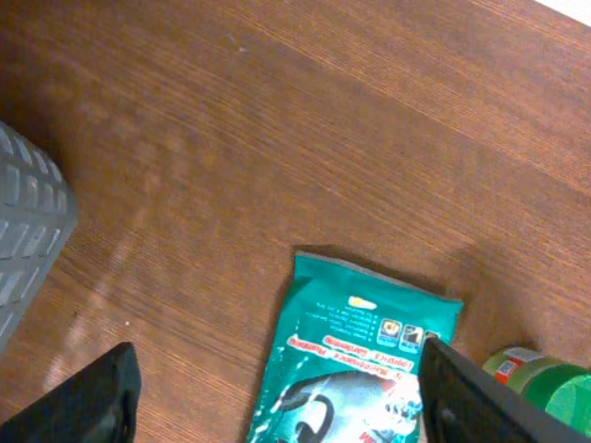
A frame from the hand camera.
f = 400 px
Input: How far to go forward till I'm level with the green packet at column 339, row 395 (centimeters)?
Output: 15 cm.
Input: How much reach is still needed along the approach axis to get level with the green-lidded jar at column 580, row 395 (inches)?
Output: 4 in.
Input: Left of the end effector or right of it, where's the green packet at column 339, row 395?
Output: Right.
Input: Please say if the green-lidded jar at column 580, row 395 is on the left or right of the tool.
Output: Right.
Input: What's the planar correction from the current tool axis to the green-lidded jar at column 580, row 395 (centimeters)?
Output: Right by 19 cm, down by 14 cm.
